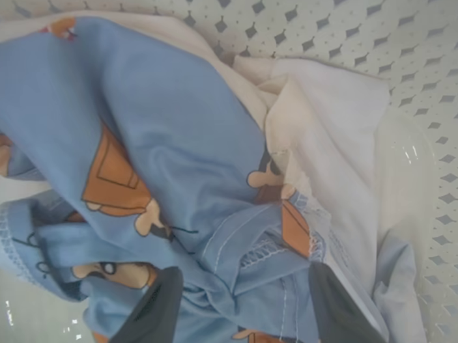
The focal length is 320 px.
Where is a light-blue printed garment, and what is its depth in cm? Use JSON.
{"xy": [91, 110], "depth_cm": 10.9}
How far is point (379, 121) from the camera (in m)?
0.164
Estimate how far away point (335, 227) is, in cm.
15.5
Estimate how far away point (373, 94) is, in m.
0.152
